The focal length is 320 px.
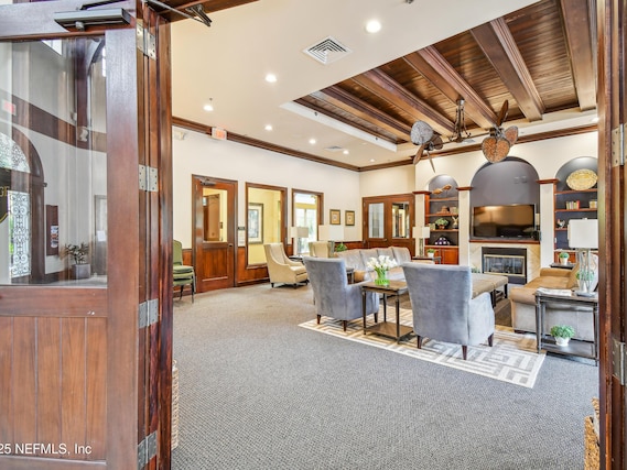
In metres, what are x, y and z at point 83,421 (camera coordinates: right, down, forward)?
(-0.99, 0.80, 1.43)

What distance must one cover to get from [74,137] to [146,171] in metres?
0.62

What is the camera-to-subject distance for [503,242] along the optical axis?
23.0 feet

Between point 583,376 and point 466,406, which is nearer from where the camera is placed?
point 466,406

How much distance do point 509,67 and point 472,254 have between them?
4424 mm

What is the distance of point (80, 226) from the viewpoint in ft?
5.43

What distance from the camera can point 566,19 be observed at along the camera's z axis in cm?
314

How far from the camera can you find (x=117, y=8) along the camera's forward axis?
131 cm

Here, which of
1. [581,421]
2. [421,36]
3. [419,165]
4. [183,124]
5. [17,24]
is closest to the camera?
[17,24]

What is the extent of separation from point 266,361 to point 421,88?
463cm

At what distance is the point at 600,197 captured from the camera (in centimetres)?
103

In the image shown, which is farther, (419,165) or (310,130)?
(419,165)

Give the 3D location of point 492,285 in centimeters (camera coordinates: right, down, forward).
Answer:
(248, 70, 441)

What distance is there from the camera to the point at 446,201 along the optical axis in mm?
8194

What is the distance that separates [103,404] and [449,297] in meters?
2.64

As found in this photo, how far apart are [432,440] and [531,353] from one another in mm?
1918

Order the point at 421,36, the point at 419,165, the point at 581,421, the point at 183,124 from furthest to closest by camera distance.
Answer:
the point at 419,165 → the point at 183,124 → the point at 421,36 → the point at 581,421

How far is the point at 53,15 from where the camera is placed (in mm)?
1373

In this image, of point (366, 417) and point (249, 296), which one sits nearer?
point (366, 417)

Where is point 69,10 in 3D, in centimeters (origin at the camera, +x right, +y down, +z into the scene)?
(-102, -94, 139)

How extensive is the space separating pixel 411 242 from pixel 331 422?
7419 millimetres

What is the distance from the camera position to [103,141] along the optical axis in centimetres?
152

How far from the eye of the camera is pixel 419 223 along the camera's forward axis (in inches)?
327
